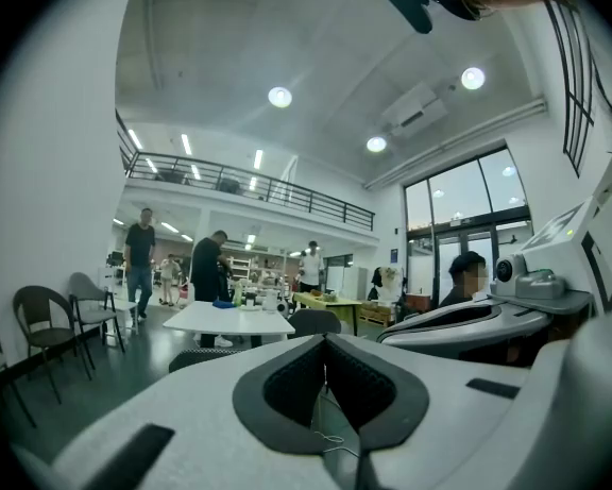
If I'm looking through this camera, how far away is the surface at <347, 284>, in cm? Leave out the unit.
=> 583
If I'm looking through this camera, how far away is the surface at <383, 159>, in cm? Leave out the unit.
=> 493
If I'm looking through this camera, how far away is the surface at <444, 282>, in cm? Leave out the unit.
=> 327
